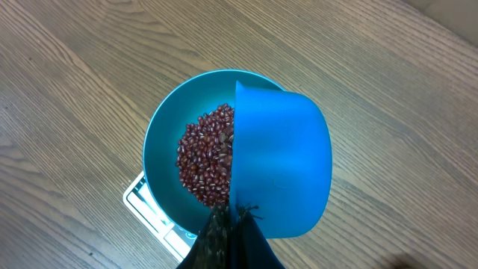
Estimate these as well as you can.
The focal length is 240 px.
Using the gripper's own axes, the move from the fingertips to the scale near (176,239) is 8 cm to the left, 18 cm down and 15 cm forward.
The small blue scoop near (281,179) is positioned to the gripper's right.
